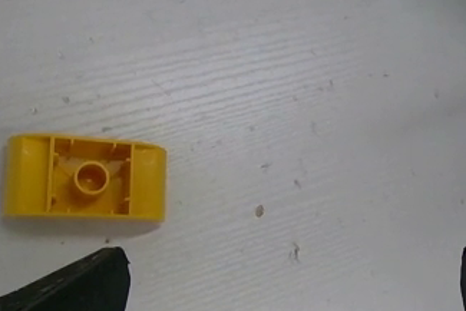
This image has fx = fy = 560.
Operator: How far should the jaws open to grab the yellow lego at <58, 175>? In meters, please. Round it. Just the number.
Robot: 0.03
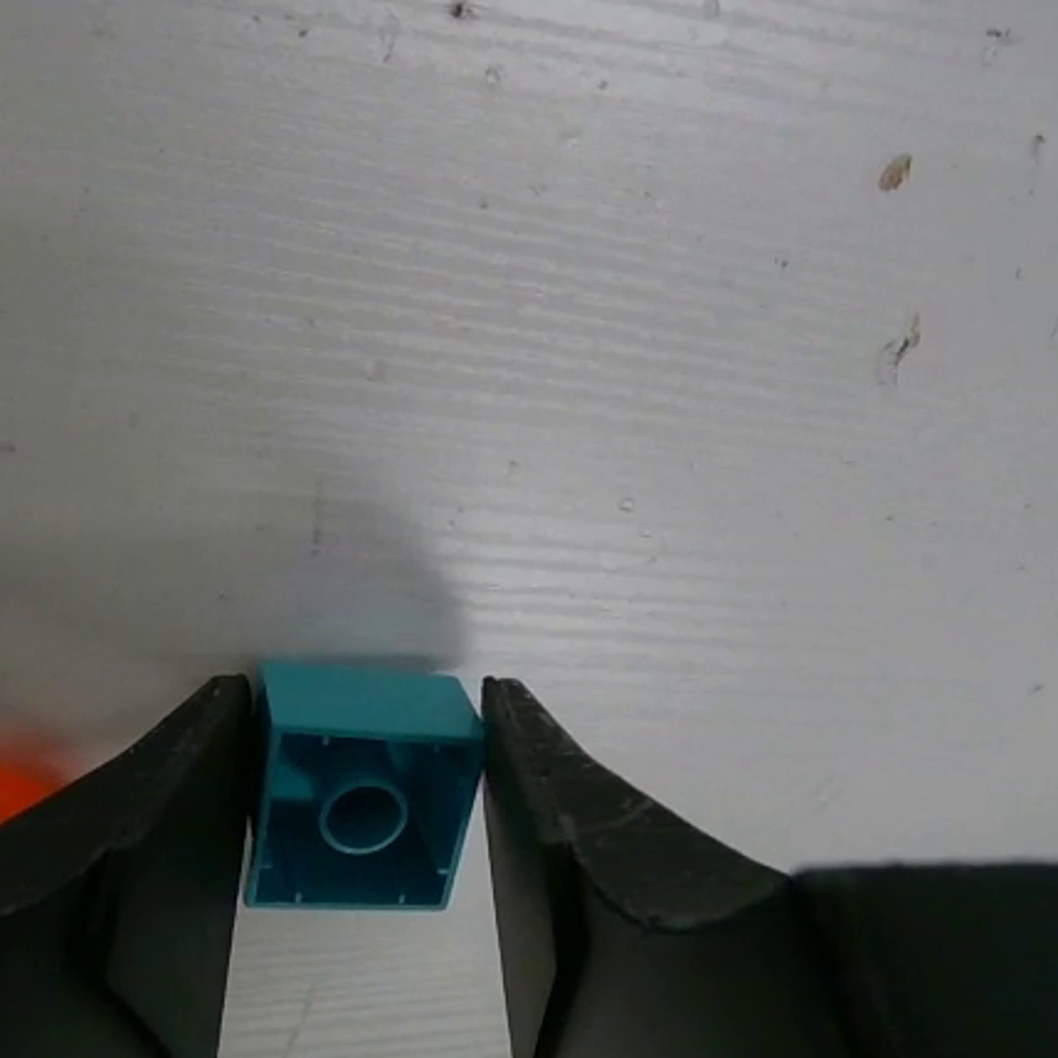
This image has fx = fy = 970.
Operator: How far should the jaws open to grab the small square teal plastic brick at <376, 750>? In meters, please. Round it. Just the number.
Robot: 0.03
